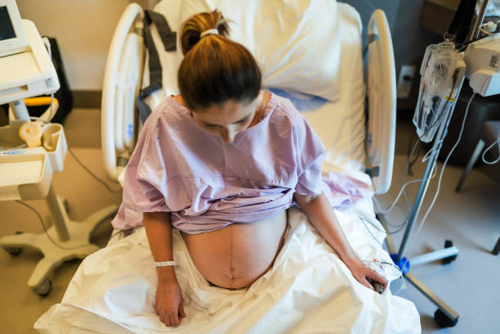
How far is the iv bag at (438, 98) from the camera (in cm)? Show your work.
Endpoints: (449, 40), (425, 142)
Physical size ~ 33.1 cm
Apparent size = sqrt((449 - 425)**2 + (142 - 40)**2) = 105 px
Focal length ~ 390 px
Depth = focal length * physical size / apparent size = 390 * 33.1 / 105 = 122.9 cm
